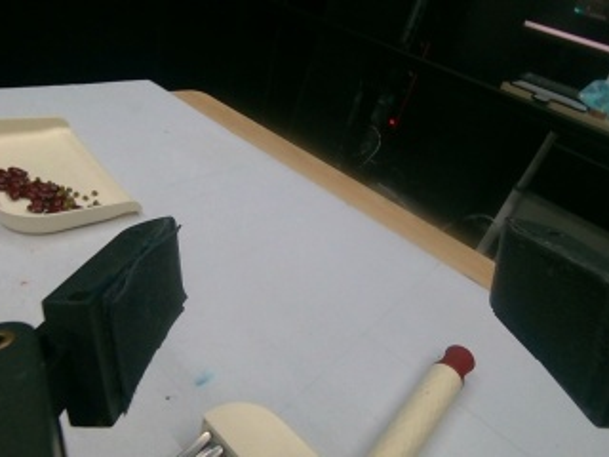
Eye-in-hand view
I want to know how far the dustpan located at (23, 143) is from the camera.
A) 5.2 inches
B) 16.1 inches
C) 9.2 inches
B
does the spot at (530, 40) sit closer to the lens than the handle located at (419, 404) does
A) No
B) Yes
A
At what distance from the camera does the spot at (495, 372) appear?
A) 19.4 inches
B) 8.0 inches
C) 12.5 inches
C
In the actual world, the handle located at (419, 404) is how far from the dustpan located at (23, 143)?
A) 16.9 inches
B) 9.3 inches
A
